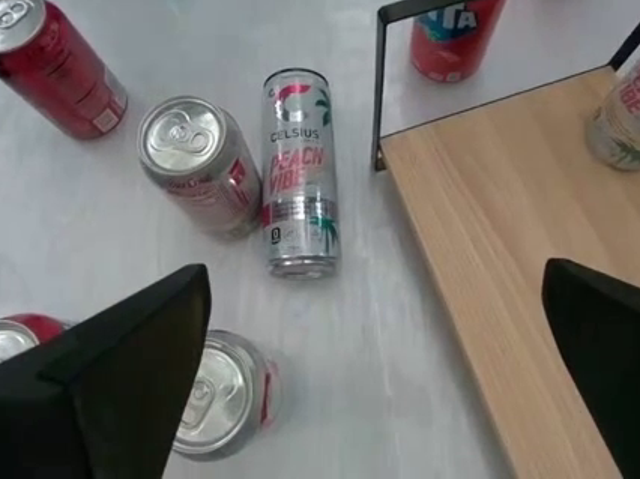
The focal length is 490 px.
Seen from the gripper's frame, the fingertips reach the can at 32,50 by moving 0.213 m to the left, 0.041 m up and 0.249 m forward.
